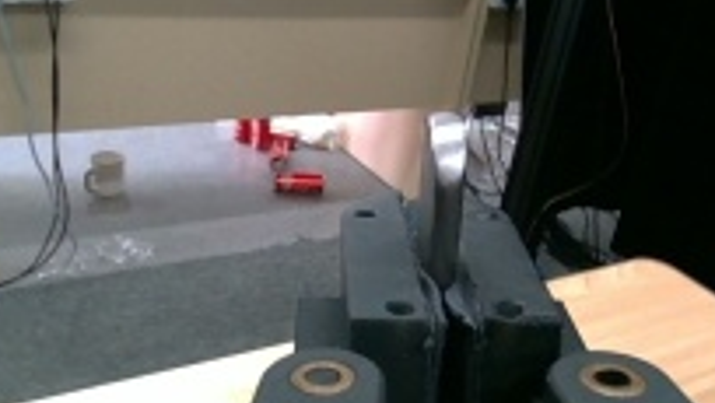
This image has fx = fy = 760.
The spot at (x=548, y=124) has a depth from the camera of 1.60m.
Between the spot at (x=376, y=96) and the spot at (x=541, y=120), the one that comes first in depth is the spot at (x=541, y=120).
Comparing how far the spot at (x=629, y=240) and the spot at (x=131, y=376) are from the camera, the nearer is the spot at (x=131, y=376).
A string stretched from the spot at (x=131, y=376) to the spot at (x=271, y=134) would measure 1.16m.
